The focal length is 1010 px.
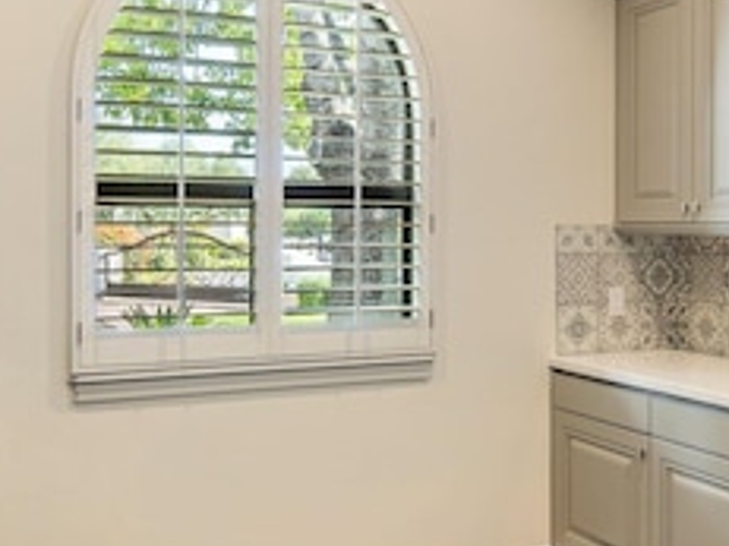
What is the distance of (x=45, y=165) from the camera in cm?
300

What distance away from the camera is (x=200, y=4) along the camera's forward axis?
10.2 ft

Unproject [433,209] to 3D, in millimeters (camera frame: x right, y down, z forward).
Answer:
(242, -216, 3461)

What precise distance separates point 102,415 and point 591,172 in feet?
6.42

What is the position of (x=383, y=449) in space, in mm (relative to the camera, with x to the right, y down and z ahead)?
(69, 607, 3457)

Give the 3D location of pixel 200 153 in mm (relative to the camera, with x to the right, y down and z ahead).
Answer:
(-497, -365, 3103)

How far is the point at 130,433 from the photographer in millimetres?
3118

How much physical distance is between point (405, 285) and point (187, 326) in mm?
765

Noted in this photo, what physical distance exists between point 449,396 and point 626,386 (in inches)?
24.5

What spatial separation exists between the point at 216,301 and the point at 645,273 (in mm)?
1703

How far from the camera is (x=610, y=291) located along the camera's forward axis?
3.80 metres

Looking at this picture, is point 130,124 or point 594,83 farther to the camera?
point 594,83

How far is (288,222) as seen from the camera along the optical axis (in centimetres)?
324

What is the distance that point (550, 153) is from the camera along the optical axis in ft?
12.1

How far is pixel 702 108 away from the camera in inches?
132

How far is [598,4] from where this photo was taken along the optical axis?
376 centimetres

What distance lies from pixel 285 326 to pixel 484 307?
30.0 inches

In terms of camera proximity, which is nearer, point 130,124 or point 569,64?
point 130,124

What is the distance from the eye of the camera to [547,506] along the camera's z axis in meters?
3.73

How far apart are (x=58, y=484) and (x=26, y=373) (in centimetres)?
35
